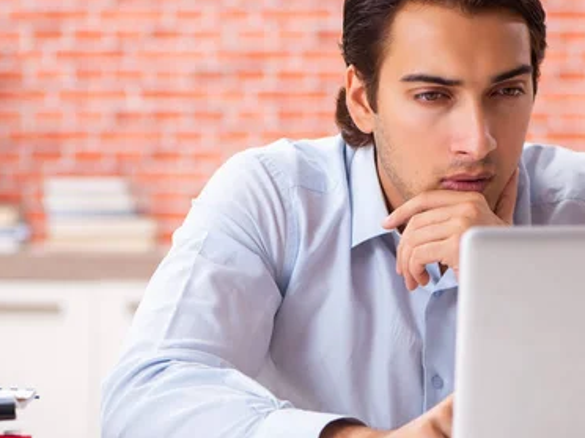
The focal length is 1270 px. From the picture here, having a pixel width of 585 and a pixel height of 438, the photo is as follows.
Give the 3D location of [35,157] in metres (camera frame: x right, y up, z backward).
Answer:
(-0.89, 0.21, -4.40)

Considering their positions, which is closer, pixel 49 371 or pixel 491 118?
pixel 491 118

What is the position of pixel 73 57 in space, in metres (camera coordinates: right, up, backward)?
(-0.76, 0.56, -4.39)

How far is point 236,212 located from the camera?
1.85 meters

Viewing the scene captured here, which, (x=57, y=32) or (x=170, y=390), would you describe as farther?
(x=57, y=32)

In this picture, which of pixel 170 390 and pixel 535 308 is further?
pixel 170 390

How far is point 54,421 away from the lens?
12.7 ft

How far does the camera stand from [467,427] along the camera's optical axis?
1051mm

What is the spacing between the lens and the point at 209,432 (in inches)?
57.6

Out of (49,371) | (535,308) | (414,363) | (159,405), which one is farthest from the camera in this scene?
(49,371)

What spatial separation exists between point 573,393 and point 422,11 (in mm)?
888

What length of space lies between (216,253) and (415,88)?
366 mm

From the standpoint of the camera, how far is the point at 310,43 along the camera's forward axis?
4388mm

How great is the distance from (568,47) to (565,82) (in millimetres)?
121

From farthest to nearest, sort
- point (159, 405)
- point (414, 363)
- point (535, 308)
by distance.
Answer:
point (414, 363) > point (159, 405) > point (535, 308)

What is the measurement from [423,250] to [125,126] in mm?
2898

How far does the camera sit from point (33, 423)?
12.6 ft

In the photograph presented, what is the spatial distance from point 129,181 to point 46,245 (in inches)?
18.4

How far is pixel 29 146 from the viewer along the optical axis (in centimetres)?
440

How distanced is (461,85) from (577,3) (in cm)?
280

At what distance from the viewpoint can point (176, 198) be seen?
441cm

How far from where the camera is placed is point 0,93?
439 centimetres

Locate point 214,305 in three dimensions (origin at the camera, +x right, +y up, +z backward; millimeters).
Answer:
(-105, -116, -1709)
